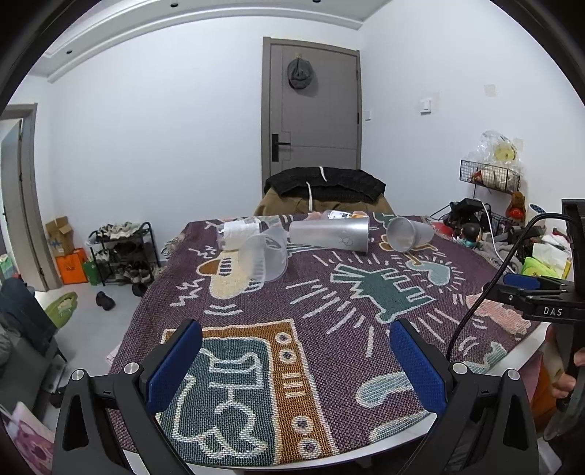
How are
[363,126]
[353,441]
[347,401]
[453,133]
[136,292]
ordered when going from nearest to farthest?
[353,441], [347,401], [453,133], [136,292], [363,126]

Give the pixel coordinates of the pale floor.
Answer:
[83, 329]

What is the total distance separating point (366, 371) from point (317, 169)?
85.1 centimetres

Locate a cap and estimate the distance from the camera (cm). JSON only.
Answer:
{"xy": [299, 75], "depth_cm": 137.2}

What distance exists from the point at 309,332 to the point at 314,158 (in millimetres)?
1786

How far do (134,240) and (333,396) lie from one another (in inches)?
76.23

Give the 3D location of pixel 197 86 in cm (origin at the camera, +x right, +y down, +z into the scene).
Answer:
(-78.0, -134.5, 131.7)

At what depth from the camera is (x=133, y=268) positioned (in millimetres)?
1595

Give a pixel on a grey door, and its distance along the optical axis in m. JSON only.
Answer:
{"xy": [312, 109], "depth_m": 1.612}

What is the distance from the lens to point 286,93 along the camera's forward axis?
1.506 metres

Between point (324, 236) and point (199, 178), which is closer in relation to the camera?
point (324, 236)

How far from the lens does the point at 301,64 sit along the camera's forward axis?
1352 millimetres

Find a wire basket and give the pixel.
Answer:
(487, 174)

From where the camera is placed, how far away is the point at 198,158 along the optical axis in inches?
62.47

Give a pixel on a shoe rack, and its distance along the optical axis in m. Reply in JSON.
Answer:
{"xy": [121, 253], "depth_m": 1.515}

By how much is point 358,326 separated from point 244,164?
5.614 ft

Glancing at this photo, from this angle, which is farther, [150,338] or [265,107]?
[265,107]

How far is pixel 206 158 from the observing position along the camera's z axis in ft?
5.269

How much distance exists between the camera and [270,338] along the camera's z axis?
0.270 m

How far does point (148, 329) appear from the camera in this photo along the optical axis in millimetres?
250

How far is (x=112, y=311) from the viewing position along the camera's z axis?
4.237 feet

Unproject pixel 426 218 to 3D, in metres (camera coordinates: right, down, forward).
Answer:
(0.486, -0.129, 0.721)
